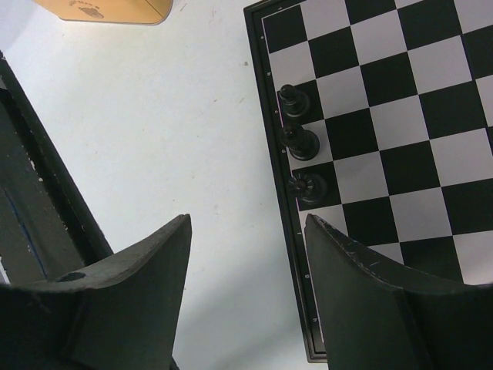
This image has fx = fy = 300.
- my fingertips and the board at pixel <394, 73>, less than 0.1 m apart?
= no
